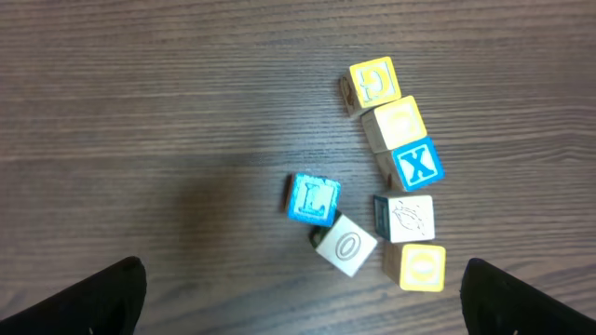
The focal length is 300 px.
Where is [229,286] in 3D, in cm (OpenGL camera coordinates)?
(-5.0, -8.5, -21.7)

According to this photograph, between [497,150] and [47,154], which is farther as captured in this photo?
[497,150]

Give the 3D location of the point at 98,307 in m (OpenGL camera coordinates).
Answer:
(-0.046, -0.032, -0.069)

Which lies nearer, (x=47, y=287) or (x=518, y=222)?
(x=47, y=287)

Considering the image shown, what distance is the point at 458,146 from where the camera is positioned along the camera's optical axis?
23.5 centimetres

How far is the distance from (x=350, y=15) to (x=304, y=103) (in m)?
0.078

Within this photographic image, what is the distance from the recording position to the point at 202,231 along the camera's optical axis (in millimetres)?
216

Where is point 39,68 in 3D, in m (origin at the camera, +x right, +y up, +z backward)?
(-0.182, 0.070, -0.210)

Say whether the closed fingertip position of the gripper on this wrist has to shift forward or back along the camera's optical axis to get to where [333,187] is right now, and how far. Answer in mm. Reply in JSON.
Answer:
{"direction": "forward", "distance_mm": 100}

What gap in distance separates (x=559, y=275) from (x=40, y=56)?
425mm

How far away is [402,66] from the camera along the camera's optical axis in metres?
0.233

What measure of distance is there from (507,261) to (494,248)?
0.60 inches

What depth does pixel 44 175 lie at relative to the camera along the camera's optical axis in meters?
0.208

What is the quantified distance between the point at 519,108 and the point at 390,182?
0.127 meters

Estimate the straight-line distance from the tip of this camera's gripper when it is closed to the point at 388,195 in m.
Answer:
0.130

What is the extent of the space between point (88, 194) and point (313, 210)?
0.158 m

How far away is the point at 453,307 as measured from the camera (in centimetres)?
23.1

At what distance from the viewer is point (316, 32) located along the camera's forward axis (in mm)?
228

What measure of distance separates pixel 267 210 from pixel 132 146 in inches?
4.19

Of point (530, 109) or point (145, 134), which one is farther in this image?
point (530, 109)

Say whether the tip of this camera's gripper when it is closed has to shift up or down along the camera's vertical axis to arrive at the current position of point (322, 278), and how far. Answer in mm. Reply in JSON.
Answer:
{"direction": "down", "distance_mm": 48}

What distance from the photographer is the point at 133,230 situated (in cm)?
21.2

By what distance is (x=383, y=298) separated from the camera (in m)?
0.227

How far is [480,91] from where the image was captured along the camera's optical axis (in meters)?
0.239

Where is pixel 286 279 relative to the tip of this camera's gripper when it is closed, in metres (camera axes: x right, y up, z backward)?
(-0.008, -0.048, -0.125)
